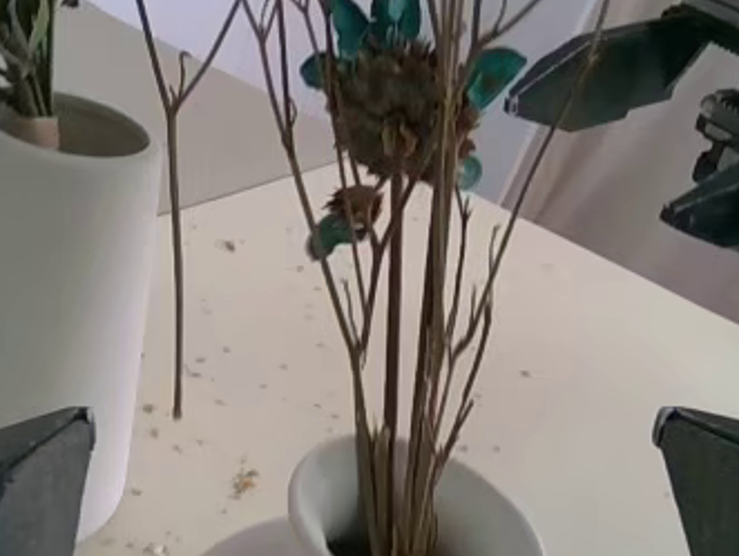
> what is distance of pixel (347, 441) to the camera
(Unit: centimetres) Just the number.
16.5
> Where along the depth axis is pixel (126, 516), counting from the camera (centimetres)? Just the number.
31.3
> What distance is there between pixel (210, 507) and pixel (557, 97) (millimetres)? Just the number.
195
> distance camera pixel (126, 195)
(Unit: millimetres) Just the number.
243
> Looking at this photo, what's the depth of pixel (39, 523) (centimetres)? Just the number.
7.9
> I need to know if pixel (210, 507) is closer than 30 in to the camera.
yep
